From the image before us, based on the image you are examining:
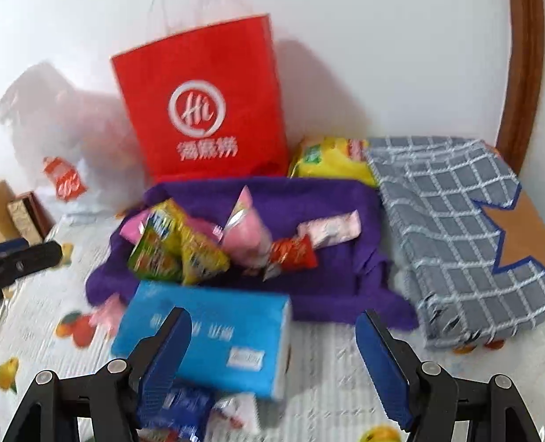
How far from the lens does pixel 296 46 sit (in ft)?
1.25

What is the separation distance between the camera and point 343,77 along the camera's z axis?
0.41 m

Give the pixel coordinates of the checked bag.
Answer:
(475,228)

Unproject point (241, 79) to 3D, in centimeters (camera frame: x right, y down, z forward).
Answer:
(-3.9, -18.1, 31.1)

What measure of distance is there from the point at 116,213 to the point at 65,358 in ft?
0.93

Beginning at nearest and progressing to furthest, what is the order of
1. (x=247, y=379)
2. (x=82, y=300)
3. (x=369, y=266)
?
(x=247, y=379), (x=369, y=266), (x=82, y=300)

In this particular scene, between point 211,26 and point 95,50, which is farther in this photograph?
point 95,50

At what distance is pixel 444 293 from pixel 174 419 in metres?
0.26

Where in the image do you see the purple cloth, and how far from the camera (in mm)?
(311, 201), 391 mm

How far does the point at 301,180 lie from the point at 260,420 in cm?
31.2

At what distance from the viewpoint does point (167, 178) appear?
43.4 cm

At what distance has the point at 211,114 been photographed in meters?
0.35

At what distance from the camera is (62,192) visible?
394mm

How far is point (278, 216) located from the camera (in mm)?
383

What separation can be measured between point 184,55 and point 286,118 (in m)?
0.22

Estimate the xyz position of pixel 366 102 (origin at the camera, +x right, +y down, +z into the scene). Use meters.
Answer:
(0.165, -0.213, 0.431)

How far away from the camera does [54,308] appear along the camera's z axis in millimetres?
299

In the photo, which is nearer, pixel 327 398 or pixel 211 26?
pixel 327 398

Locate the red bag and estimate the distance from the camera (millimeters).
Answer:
(201, 100), 337 millimeters

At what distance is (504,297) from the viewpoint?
213 millimetres
